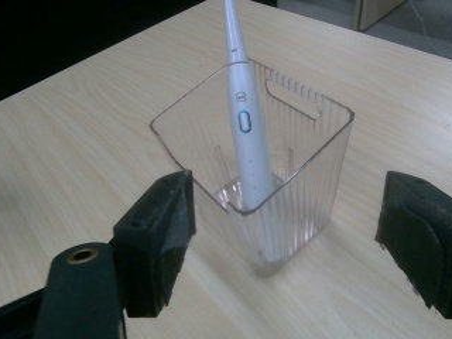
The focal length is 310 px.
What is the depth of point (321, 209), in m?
0.232
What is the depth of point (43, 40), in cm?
51.8
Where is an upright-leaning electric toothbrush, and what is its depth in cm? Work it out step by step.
Pixel: (246, 116)
Edges: (229, 105), (259, 101)
Size in pixels = √((259 - 229)² + (105 - 101)²) = 30 px
True size ≈ 2.2 cm
Distance = focal length · true size / size in pixels = 310 · 2.2 / 30 = 22.7 cm
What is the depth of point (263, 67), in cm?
22.6
